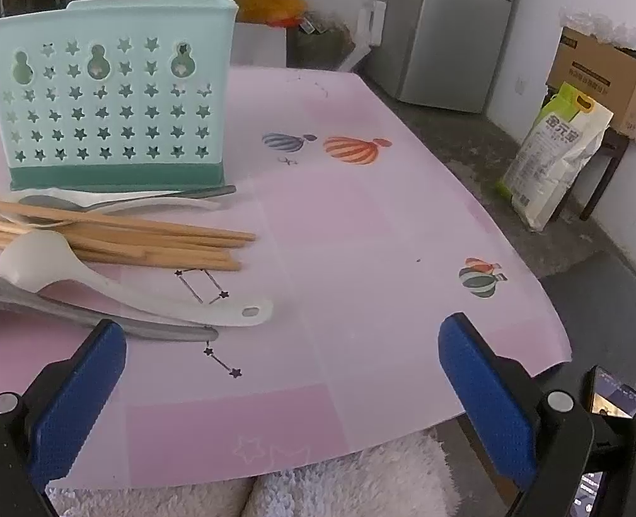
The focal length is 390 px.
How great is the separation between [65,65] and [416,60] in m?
1.91

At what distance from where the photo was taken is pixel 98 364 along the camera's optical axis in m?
0.09

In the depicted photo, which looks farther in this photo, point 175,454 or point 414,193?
point 414,193

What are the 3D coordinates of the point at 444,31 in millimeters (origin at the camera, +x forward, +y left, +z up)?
(1654, -673, 1123)

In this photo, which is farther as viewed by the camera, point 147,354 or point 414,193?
point 414,193

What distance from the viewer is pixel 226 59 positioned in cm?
22.5

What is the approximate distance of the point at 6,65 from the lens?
17.4cm

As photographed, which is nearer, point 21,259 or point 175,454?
point 175,454

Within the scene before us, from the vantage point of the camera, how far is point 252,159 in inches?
13.32

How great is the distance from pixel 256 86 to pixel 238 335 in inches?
15.66

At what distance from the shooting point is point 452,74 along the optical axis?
72.56 inches

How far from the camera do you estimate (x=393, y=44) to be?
1.86 meters

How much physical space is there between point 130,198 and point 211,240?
0.253ft

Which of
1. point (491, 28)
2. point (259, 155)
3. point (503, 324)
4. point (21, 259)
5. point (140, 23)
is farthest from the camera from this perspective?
point (491, 28)

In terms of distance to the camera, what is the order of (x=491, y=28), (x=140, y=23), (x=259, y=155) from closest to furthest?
(x=140, y=23) < (x=259, y=155) < (x=491, y=28)

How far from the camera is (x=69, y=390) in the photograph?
7.2cm

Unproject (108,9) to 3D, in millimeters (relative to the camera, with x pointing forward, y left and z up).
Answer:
(176, 126, 151)

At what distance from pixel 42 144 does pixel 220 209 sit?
0.486 ft

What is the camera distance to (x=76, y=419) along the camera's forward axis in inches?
2.86

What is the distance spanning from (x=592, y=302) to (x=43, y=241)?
1.695ft

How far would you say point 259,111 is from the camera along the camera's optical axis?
1.396 feet

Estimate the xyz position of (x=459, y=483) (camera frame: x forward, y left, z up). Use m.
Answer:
(0.180, -0.081, -0.126)

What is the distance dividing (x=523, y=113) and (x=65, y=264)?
2204mm
